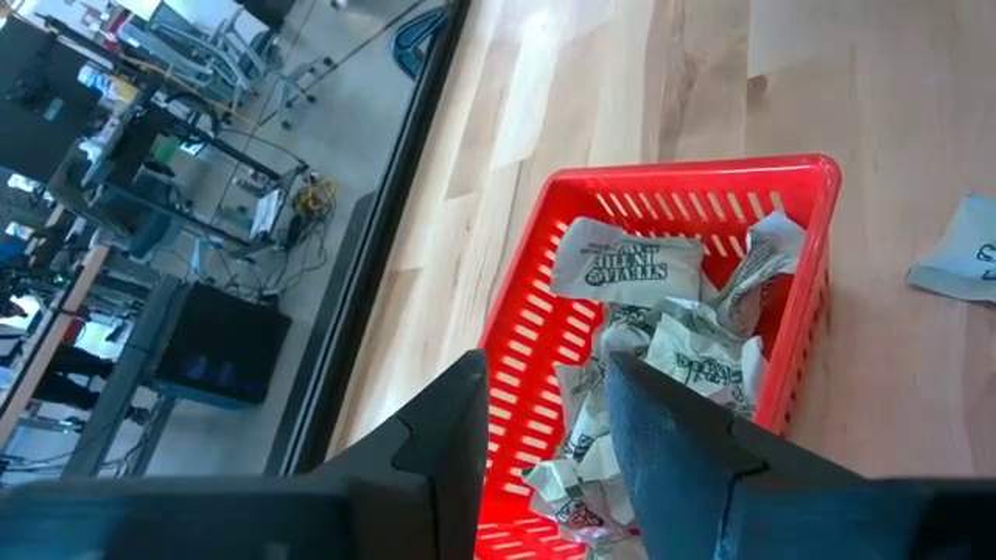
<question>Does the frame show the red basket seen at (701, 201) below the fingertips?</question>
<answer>No.</answer>
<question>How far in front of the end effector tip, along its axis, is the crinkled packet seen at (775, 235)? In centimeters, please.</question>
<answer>Approx. 6.5 centimeters.</answer>
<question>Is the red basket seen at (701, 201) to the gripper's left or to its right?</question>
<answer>Right.</answer>
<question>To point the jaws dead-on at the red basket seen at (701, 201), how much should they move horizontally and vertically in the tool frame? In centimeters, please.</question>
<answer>6.0 centimeters right, 2.2 centimeters up.</answer>
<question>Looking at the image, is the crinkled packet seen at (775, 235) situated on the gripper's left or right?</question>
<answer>Right.</answer>
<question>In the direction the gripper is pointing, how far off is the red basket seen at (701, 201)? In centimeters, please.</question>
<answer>Approx. 8.2 centimeters.</answer>
